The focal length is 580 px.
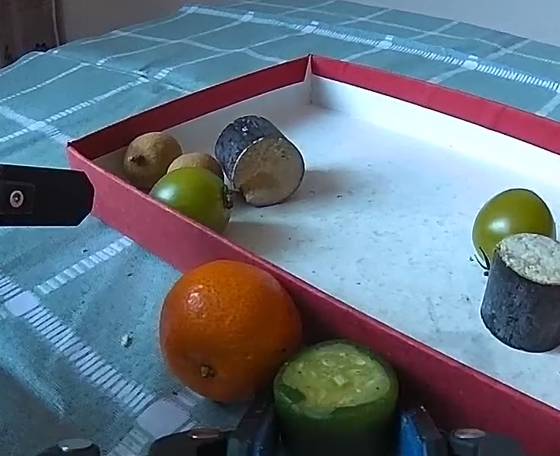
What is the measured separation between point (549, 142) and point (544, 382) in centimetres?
15.7

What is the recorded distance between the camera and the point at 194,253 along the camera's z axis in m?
0.216

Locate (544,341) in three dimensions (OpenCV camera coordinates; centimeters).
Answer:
(9.2, 3.9, 18.7)

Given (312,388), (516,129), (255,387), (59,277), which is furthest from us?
(516,129)

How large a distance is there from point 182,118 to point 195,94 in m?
0.016

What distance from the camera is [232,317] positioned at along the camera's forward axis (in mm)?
158

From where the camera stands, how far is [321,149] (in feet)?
1.065

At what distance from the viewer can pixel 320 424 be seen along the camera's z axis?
0.428 feet

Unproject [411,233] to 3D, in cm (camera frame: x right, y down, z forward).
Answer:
(5.8, 0.2, 25.4)

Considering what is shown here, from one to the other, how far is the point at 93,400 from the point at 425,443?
123 mm

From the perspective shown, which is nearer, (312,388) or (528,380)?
(312,388)

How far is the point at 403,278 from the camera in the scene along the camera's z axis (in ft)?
0.745

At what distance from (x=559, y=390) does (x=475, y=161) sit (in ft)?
0.538

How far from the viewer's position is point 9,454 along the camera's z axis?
0.521 feet

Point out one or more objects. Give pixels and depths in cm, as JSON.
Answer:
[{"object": "red box", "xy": [497, 394], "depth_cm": 13.7}, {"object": "orange", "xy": [227, 328], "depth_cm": 15.8}]

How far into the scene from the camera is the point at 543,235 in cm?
21.0

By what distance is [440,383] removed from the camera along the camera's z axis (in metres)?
0.148

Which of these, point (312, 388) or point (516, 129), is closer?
point (312, 388)
